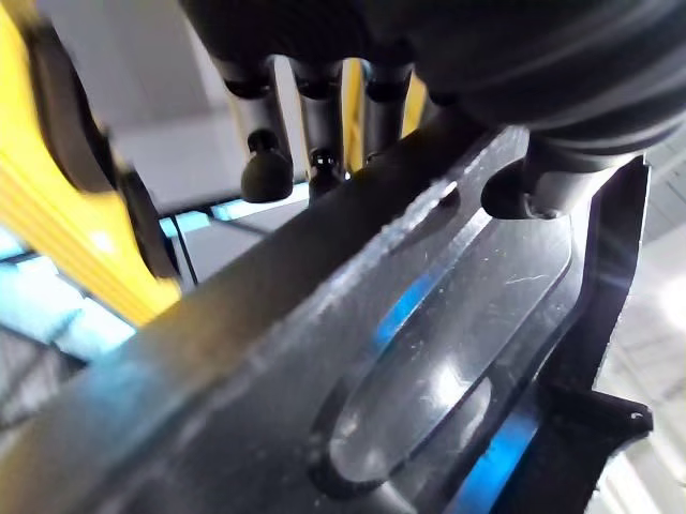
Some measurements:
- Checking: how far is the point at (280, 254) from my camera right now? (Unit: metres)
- Approximately 0.086 metres
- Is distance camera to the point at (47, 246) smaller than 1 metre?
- Yes
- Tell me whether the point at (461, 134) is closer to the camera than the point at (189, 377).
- No
